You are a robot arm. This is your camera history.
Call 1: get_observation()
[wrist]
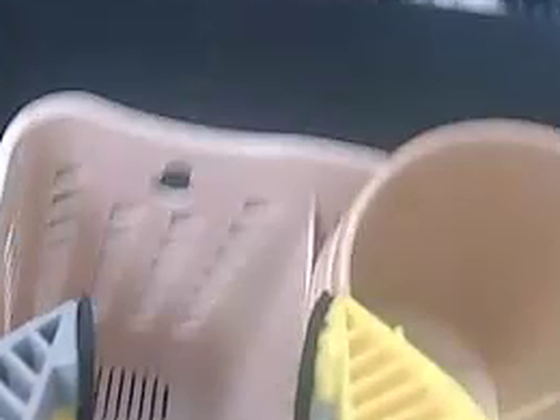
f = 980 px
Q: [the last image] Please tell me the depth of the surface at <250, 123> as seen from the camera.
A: Around 16 inches.
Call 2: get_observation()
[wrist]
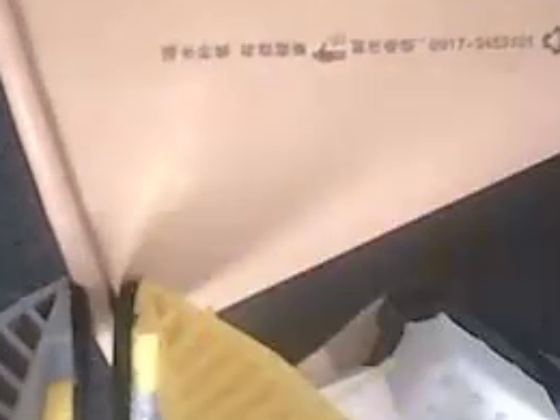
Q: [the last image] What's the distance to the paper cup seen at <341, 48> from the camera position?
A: Around 5 inches.
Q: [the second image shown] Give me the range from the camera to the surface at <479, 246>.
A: Around 9 inches.
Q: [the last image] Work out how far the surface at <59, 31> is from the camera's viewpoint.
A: Around 5 inches.
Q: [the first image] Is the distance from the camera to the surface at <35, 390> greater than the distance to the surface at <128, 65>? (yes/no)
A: No.
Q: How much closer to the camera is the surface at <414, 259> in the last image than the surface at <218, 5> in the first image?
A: 8 inches.
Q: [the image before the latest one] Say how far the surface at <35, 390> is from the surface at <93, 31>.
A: Around 13 inches.
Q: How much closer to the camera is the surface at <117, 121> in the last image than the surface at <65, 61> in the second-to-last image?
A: 11 inches.
